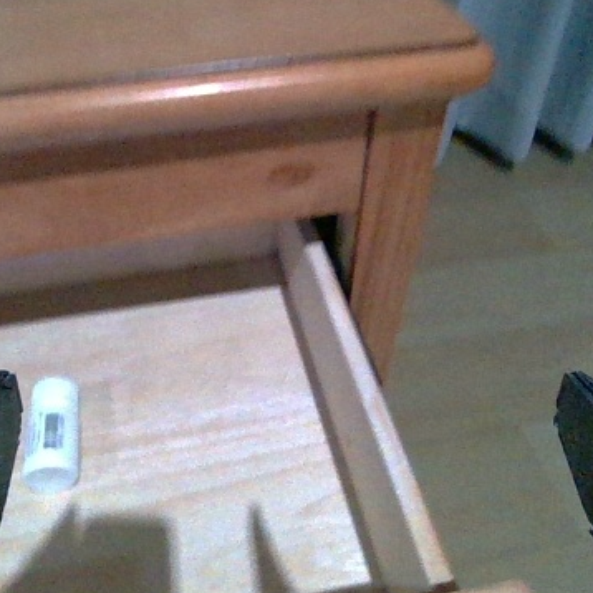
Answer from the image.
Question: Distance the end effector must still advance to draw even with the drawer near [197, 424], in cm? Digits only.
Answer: 20.4

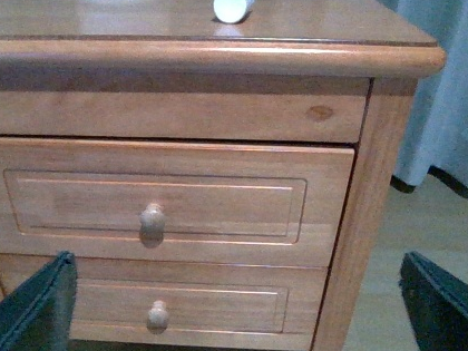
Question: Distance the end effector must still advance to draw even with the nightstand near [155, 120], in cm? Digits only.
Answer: 29.2

